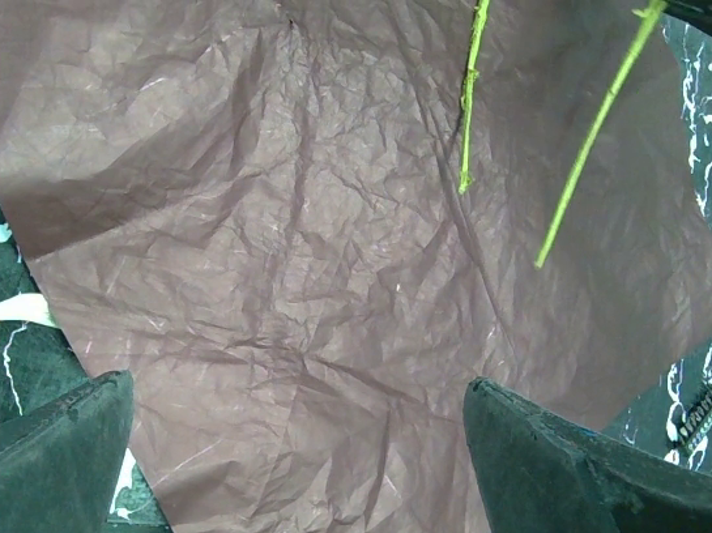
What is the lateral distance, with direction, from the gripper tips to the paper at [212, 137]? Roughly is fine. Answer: Left: 5 centimetres
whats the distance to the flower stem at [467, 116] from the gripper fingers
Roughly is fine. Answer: 31 centimetres
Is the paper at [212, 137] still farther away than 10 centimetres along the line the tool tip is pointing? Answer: Yes
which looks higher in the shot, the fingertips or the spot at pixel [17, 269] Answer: The spot at pixel [17, 269]
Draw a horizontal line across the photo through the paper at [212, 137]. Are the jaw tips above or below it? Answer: Below
